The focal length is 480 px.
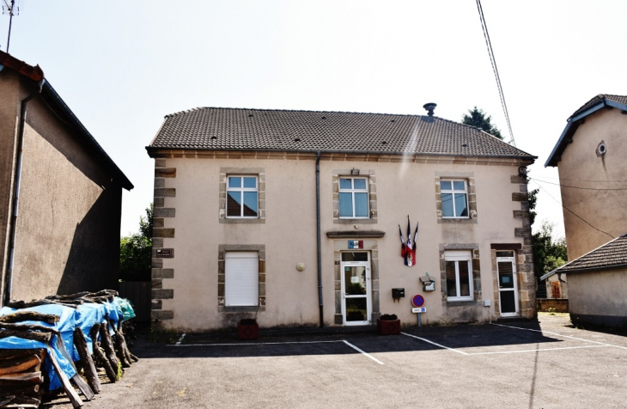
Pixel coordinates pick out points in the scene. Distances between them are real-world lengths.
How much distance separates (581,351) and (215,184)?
10.1 m

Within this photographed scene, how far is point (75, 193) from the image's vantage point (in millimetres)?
11820

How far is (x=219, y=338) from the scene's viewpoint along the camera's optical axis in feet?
40.8

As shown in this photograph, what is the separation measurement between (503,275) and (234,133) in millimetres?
9775

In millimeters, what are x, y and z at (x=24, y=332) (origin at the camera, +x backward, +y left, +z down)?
(-5781, 3518, 1552)

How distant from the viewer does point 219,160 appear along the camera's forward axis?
14141mm

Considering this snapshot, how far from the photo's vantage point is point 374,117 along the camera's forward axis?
61.6ft

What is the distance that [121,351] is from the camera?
8555mm

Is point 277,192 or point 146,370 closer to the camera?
point 146,370

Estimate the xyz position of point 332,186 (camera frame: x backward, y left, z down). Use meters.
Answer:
(-14.58, -0.59, -0.57)

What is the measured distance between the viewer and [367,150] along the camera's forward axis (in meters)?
14.8

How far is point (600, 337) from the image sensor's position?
11.9 m

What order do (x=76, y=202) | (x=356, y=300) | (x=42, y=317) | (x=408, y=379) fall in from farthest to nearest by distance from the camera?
1. (x=356, y=300)
2. (x=76, y=202)
3. (x=408, y=379)
4. (x=42, y=317)

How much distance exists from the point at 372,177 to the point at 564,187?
1054 centimetres

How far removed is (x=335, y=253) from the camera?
14.1m

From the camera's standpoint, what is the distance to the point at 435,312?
47.2ft

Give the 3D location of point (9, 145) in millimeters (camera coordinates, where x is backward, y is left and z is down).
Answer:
(-8453, 5418, -1047)

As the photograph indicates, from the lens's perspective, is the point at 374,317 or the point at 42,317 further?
the point at 374,317

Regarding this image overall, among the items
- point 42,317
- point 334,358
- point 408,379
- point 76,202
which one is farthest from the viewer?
point 76,202

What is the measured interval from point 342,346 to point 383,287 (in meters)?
3.64

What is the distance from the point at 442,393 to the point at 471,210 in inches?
370

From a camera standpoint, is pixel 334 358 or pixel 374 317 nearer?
pixel 334 358

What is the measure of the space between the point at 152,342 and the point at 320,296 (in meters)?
4.70
